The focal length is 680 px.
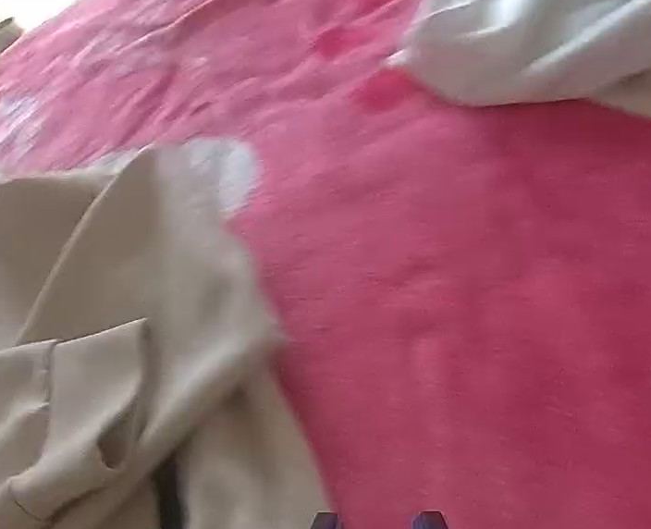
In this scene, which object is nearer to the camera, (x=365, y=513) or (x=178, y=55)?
(x=365, y=513)

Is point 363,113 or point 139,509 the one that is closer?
point 139,509

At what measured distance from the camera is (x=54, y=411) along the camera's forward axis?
0.35m

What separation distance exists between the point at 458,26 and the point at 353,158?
100mm

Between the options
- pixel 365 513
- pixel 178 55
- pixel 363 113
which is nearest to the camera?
pixel 365 513

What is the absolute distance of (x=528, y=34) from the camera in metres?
0.37

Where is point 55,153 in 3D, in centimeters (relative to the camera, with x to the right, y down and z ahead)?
(-22.4, -9.7, 54.5)

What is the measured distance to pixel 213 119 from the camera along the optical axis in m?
0.49

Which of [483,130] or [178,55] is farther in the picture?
[178,55]

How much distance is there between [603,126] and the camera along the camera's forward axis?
34.7cm

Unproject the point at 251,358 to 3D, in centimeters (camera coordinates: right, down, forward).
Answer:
(-3.3, 4.2, 31.3)

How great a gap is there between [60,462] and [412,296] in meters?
0.19

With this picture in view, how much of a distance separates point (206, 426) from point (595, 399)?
17.3 cm

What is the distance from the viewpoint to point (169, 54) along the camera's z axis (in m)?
0.56

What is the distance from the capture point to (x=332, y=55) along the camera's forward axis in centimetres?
47.9

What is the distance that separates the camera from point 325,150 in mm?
418

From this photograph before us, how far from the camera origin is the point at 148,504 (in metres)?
0.31

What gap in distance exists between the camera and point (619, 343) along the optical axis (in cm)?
27.9

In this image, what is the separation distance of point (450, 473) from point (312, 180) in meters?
0.20

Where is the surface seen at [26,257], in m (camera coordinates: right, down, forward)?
(-0.199, -0.010, 0.435)

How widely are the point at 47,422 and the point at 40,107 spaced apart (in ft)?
1.19

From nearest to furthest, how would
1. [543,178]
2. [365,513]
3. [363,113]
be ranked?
[365,513]
[543,178]
[363,113]

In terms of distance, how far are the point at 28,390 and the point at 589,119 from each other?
13.59 inches
